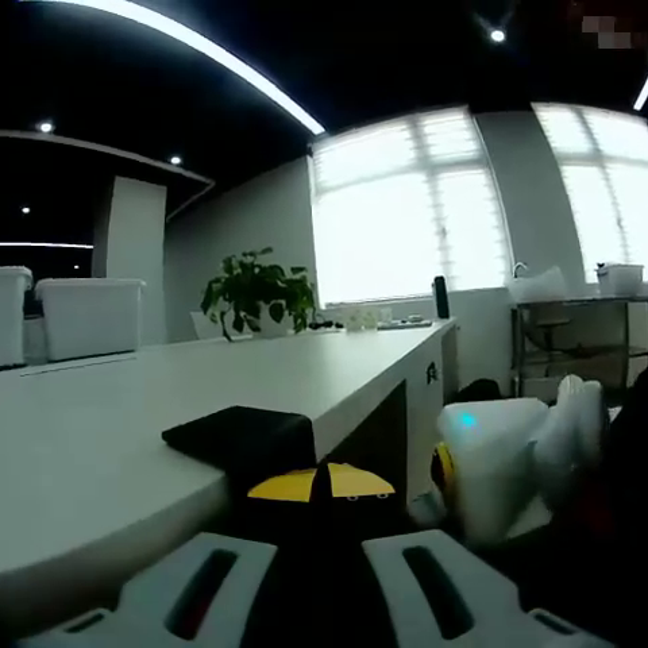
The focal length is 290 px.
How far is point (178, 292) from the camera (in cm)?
381.8
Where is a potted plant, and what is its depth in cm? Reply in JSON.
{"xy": [265, 296], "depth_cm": 95.4}
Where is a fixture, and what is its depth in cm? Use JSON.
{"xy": [313, 127], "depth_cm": 216.8}
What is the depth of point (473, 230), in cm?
201.0
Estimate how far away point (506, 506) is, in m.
0.071
